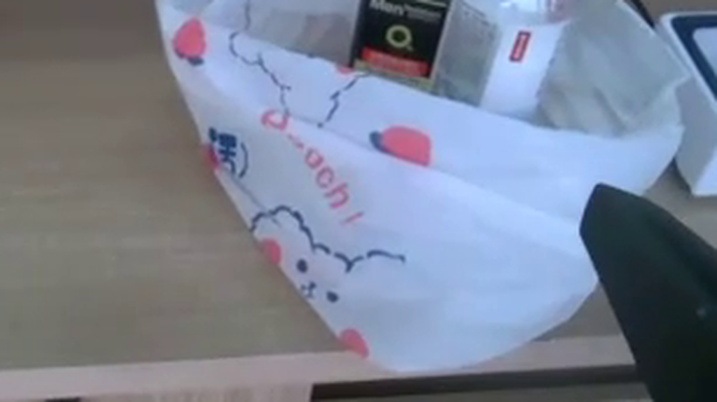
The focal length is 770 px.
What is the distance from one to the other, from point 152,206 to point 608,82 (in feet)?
0.920

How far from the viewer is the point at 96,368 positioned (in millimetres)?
357

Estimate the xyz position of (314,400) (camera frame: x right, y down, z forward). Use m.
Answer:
(-0.028, 0.123, 0.468)

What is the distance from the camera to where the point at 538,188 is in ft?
1.171

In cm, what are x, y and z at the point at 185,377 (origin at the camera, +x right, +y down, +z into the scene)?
(-8.6, 8.9, 37.3)

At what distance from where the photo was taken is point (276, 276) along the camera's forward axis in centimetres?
41.5

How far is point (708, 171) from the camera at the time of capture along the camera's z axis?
1.636ft

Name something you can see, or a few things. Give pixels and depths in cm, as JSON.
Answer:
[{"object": "bag", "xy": [400, 237], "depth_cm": 35.8}]

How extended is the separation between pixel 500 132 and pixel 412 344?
0.350ft

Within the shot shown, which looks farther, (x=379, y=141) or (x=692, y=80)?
(x=692, y=80)

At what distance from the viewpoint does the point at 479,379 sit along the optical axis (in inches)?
19.49

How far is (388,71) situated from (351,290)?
173mm

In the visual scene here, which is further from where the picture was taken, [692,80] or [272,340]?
[692,80]

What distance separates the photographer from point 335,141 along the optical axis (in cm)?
36.9

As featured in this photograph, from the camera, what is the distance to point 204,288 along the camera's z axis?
0.401 metres

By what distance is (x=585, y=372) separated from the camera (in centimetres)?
49.9

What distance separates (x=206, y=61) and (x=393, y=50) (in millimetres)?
133
